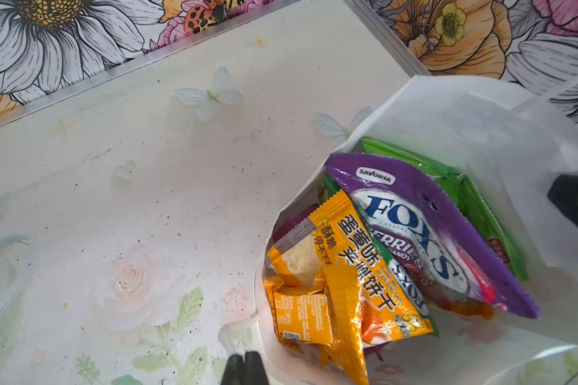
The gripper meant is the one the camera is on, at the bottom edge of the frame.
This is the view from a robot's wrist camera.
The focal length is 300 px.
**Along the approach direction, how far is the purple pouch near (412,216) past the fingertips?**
11.1 cm.

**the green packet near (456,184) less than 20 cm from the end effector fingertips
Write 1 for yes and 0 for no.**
0

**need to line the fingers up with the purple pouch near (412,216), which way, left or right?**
Right.

